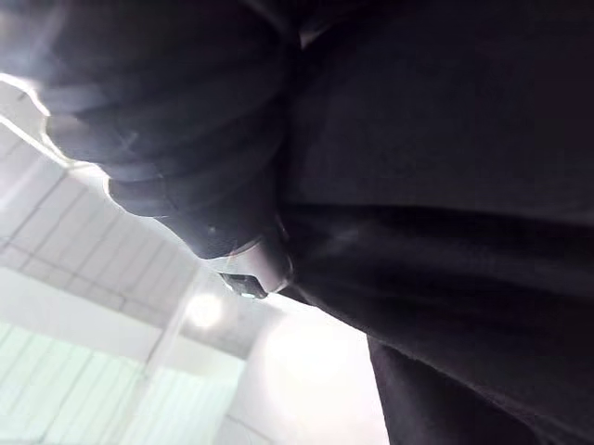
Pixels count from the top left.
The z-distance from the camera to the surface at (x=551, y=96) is 4.7 cm.
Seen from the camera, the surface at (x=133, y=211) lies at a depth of 6.4 cm.
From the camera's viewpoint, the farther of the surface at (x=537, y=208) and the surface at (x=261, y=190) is the surface at (x=261, y=190).
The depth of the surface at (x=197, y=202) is 6.3 cm.
